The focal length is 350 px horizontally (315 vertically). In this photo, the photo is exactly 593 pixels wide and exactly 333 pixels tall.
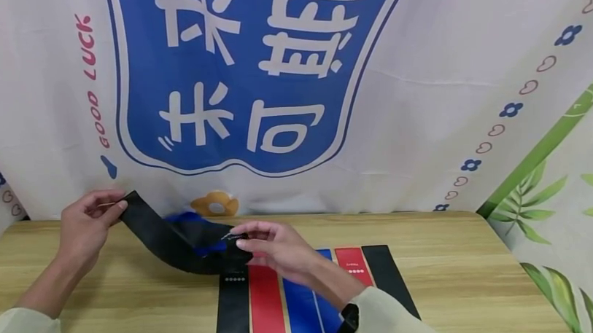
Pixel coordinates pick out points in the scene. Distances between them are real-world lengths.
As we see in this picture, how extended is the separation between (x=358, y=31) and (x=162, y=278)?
0.543 metres

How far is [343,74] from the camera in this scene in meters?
0.547

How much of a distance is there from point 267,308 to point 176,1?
1.724ft

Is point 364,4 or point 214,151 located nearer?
point 364,4

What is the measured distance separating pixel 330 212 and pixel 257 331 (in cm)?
33.5

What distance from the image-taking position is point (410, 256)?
2.320 feet

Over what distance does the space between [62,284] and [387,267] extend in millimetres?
539

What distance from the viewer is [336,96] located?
1.894 ft

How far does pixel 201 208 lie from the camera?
0.718 meters

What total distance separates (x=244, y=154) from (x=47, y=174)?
356 mm

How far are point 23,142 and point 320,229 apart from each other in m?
0.576

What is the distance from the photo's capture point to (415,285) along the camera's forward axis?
0.657 meters

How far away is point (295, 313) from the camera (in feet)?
1.875

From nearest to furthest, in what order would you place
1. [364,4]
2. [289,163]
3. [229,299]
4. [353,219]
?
[364,4] → [229,299] → [289,163] → [353,219]

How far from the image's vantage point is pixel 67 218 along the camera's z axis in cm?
46.2

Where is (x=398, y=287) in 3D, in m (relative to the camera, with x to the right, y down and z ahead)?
(0.176, 0.237, 0.648)

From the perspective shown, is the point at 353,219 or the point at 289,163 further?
the point at 353,219

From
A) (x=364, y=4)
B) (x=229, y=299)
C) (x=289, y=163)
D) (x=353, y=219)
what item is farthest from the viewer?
(x=353, y=219)

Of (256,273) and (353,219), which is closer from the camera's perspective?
(256,273)

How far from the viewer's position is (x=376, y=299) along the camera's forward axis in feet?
1.516

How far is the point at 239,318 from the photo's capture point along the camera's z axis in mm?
557

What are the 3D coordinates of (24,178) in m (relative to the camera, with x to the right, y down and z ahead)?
(-0.490, 0.023, 0.572)

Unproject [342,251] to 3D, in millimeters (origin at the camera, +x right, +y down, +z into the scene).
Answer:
(86, 184, 697)
